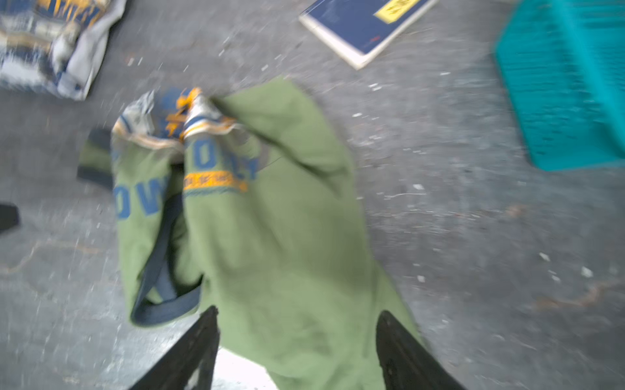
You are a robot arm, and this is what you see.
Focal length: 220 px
The separation between the fingertips and the green fabric at pixel (285, 184) measures 18.0 centimetres.
The lateral and vertical move bringing the gripper in line with the teal plastic basket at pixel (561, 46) is 28.6 centimetres to the right and 11.5 centimetres up.
